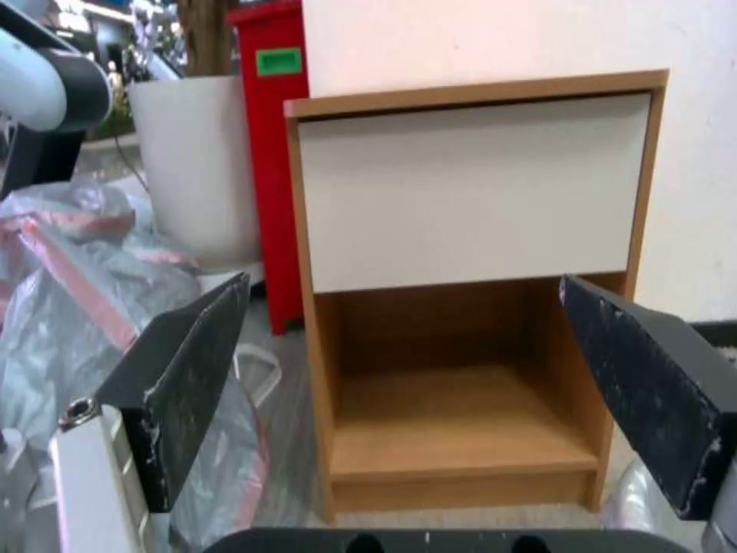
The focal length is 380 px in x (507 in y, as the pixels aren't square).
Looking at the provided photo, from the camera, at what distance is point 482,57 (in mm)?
695

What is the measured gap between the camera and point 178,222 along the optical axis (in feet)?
3.323

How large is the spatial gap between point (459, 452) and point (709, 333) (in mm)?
686

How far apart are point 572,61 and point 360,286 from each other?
55.4 centimetres

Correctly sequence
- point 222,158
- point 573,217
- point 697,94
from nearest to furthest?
point 573,217 → point 697,94 → point 222,158

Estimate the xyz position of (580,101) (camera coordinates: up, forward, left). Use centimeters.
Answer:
(13.4, 37.9, -21.5)

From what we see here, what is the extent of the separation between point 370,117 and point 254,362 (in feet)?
2.027

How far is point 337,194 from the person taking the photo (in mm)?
411

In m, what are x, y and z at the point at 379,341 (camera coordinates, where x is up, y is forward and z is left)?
(-0.100, 0.783, -0.024)

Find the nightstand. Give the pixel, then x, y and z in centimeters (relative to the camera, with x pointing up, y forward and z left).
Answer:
[468,185], at (7.5, 40.8, -10.9)

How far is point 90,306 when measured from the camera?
0.527m

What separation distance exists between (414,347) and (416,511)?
25.7 cm

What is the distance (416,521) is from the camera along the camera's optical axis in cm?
53.9

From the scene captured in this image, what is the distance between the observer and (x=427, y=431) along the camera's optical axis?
0.572m

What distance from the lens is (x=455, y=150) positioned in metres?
0.398

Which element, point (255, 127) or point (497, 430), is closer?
point (497, 430)

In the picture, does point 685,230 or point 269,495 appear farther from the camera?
point 685,230

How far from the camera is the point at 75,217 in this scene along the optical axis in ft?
2.539
